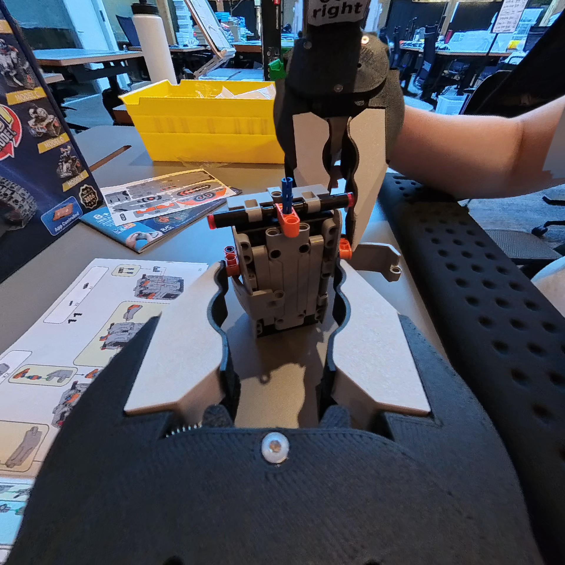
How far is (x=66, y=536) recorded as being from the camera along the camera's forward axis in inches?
1.56

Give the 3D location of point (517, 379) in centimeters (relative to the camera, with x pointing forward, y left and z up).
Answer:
(15.7, -15.6, -6.5)

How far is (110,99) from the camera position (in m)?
2.524

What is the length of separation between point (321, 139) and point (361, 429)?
171mm

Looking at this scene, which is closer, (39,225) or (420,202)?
(39,225)

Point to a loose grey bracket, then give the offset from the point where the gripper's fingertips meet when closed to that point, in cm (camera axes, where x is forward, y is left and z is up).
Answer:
(379, 257), offset (1.6, -7.0, 0.4)

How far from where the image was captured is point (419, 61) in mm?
4177

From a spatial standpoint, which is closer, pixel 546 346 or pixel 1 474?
pixel 1 474

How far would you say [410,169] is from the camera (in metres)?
0.305

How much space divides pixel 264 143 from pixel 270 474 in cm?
48.2

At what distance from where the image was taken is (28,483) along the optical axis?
0.127m

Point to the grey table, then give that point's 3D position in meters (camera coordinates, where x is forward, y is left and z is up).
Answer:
[183, 244], at (0.282, 0.118, 0.045)

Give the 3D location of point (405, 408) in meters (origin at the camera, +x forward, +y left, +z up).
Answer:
(0.061, -0.032, -0.032)

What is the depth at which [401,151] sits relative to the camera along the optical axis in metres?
0.285

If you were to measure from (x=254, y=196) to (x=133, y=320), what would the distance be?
0.517 feet

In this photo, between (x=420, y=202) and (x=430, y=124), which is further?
(x=420, y=202)

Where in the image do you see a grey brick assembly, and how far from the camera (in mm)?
[287,275], 138 mm

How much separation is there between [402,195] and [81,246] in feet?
1.359

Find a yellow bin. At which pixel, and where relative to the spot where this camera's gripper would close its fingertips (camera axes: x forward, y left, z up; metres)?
(208, 122), offset (0.255, 0.127, 0.261)

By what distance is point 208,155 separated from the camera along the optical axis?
17.73 inches

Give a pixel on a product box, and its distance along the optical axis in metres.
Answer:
(36, 153), 0.251 metres

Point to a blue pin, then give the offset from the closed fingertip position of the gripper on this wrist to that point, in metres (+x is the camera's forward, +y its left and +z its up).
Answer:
(287,195), offset (-0.040, -0.003, 0.027)

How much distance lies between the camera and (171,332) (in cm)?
8.3
